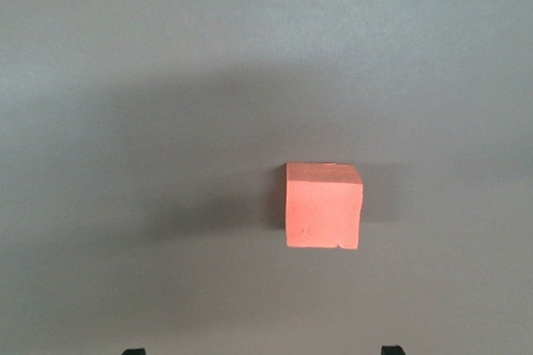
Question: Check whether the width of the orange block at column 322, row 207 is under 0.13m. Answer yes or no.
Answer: Yes

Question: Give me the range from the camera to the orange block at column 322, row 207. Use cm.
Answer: 32.9cm

